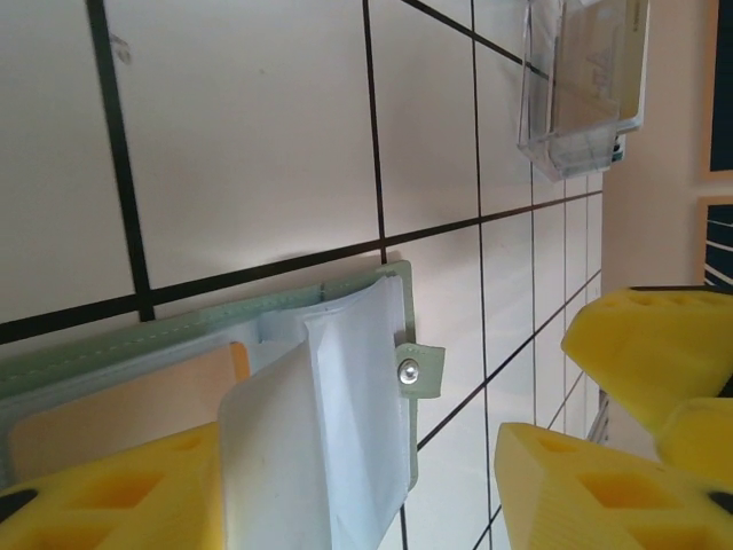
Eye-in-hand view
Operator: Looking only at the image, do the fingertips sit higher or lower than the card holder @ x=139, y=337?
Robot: Lower.
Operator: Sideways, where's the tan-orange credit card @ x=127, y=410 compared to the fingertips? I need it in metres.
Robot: Left by 0.056 m.
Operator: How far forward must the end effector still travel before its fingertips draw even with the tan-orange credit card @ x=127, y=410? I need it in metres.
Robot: 0.010 m.
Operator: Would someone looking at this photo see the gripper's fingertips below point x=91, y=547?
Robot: No.
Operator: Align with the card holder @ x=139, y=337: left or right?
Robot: Left.
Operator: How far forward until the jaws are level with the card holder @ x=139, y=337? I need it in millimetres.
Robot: 18 mm.
